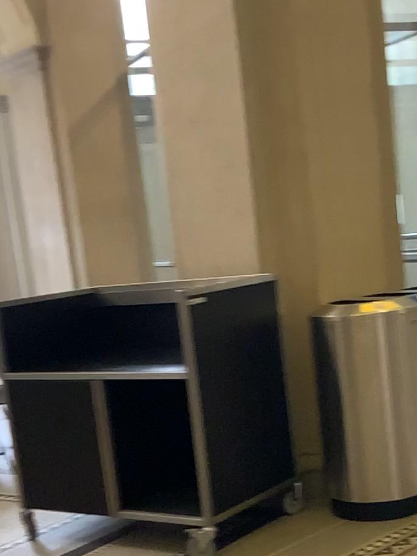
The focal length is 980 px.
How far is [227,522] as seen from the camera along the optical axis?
442 centimetres

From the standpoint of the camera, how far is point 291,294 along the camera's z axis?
4.96 m

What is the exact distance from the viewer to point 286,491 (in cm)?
475

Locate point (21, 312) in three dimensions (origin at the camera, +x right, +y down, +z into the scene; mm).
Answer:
(-917, 173, 4874)

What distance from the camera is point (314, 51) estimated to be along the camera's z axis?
5.03 metres

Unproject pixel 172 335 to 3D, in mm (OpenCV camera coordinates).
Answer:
(-160, 256, 4353)

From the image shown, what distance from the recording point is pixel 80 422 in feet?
16.3

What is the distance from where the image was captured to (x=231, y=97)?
4912mm

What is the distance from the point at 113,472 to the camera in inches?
193

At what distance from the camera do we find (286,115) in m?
4.94

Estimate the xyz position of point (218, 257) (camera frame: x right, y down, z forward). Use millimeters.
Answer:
(50, -102, 4974)

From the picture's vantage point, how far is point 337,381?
4449 millimetres
